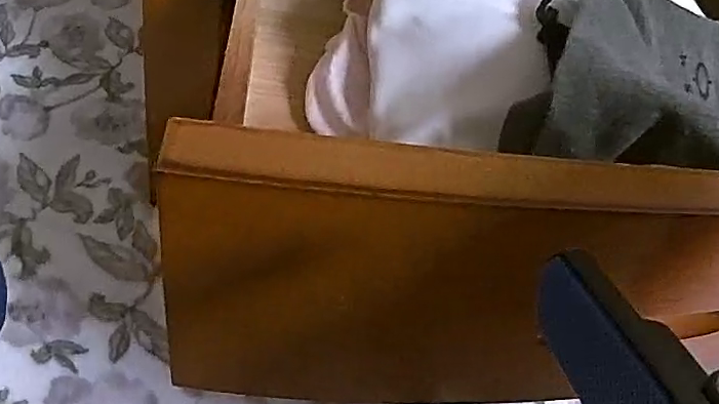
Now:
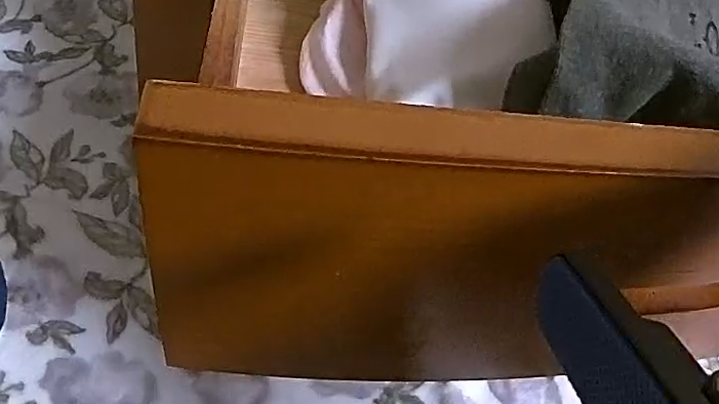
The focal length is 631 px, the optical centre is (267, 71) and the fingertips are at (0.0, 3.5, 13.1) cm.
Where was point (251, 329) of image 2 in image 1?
[258, 352]
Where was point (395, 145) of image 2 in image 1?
[399, 182]
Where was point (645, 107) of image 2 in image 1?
[632, 147]
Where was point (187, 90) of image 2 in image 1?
[205, 127]
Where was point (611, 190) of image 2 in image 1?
[601, 224]
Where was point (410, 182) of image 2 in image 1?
[413, 217]
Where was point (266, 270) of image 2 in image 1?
[272, 295]
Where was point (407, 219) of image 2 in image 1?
[410, 252]
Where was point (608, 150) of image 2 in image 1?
[598, 188]
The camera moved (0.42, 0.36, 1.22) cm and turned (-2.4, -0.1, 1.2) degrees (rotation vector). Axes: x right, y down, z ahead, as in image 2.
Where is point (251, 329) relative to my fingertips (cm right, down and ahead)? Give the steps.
Match in image 1: (258, 352)
Lens distortion: too large to triangulate
Depth ~ 20.6 cm
Right of the camera ~ -0.5 cm
Down from the camera ~ 8.9 cm
Offset = (right, down, depth) - fingertips = (-0.5, 8.9, 20.6) - (0.0, 3.5, 13.1) = (-0.5, 5.4, 7.5) cm
Between the fingers? no
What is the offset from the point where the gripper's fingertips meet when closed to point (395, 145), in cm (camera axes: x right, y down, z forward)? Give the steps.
Match in image 1: (399, 182)
Lens distortion: small
Without the rotation = (399, 182) rotated by (2.4, 0.1, -1.2) degrees = (401, 152)
Parallax in y = 152 - 145 = 7 px, too small to triangulate
Depth ~ 14.3 cm
Right of the camera = (x - centre x) * depth / focal length = (395 - 267) * 14.3 / 631 = 2.9 cm
Down from the camera = (y - centre y) * depth / focal length = (145 - 71) * 14.3 / 631 = 1.7 cm
Offset = (right, down, depth) - fingertips = (2.9, 1.7, 14.3) - (0.0, 3.5, 13.1) = (2.9, -1.8, 1.2) cm
Between the fingers? no
